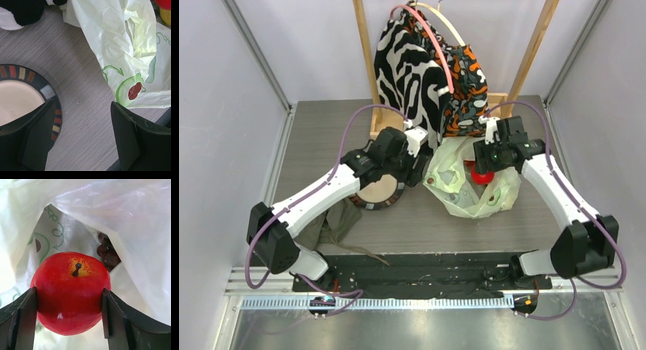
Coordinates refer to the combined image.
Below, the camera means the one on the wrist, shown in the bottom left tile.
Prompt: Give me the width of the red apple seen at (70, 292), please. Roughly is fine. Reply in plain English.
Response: Somewhere near 2 in.

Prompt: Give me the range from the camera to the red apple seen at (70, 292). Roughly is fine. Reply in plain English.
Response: 5 in or so.

